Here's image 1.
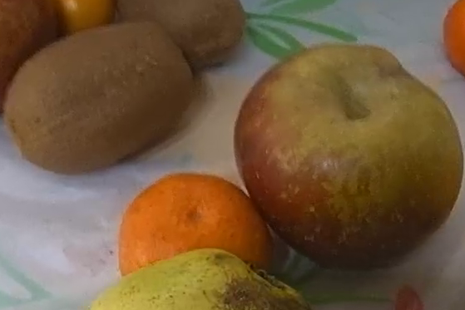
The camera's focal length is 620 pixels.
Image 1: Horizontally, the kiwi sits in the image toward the left.
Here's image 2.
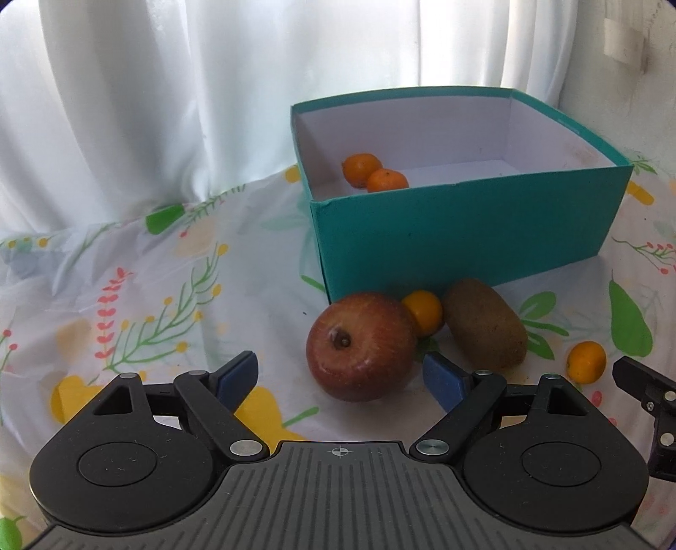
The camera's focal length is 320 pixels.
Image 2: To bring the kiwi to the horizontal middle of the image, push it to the left.
